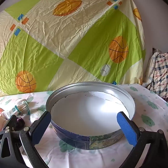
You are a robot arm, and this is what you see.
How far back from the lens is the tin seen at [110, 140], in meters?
About 0.123 m

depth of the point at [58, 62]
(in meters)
About 0.364 m

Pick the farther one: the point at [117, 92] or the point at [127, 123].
The point at [117, 92]

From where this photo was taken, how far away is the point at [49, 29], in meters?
About 0.284 m

